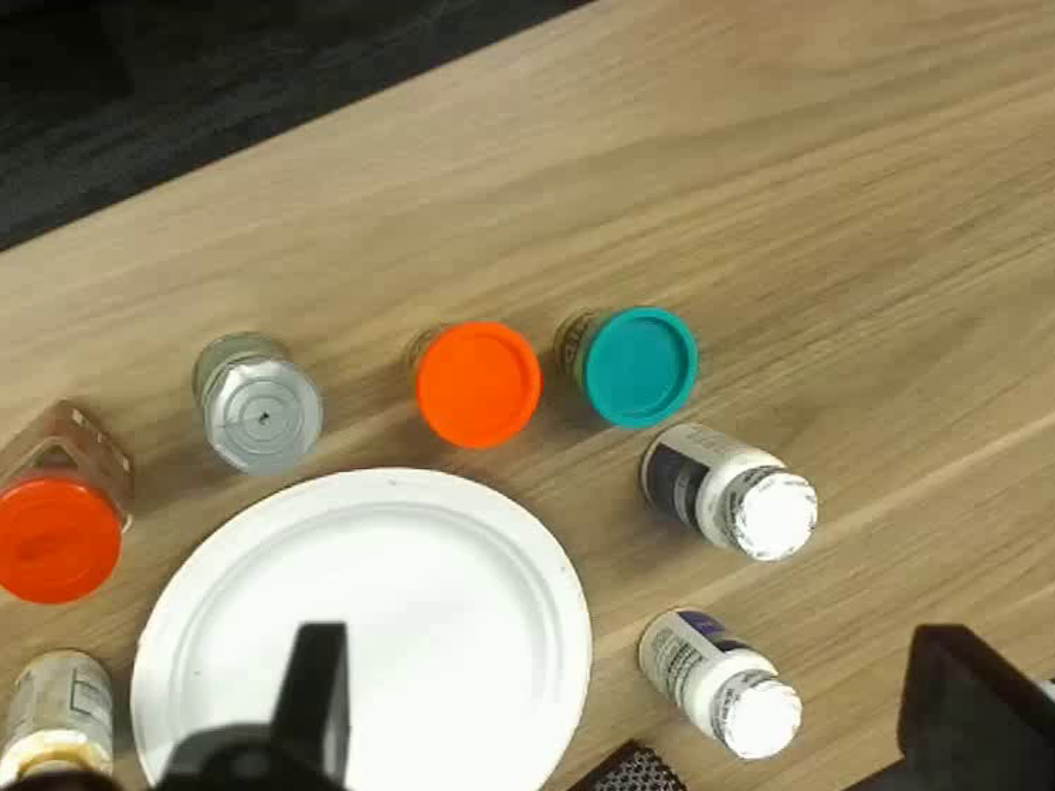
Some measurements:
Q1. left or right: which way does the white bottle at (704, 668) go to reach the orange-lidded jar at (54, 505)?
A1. left

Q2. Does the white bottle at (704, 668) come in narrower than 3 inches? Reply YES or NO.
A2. YES

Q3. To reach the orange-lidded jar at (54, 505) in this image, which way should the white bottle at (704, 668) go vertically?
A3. up

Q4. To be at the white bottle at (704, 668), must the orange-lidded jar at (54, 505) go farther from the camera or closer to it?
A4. farther

